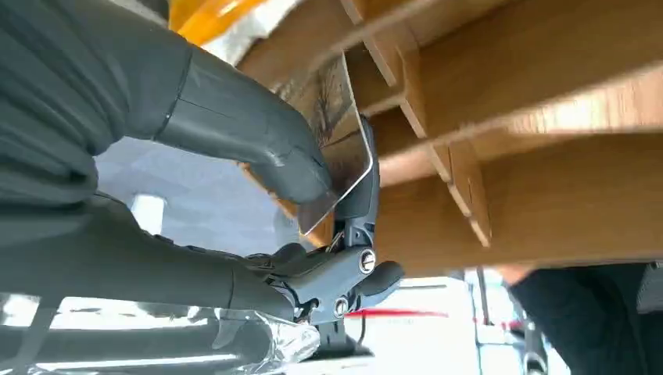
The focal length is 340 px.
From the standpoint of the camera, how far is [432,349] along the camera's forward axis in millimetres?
4977

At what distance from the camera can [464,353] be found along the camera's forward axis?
5169 mm

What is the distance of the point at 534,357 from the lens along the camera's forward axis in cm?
163.6

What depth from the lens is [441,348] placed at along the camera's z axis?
16.121 feet
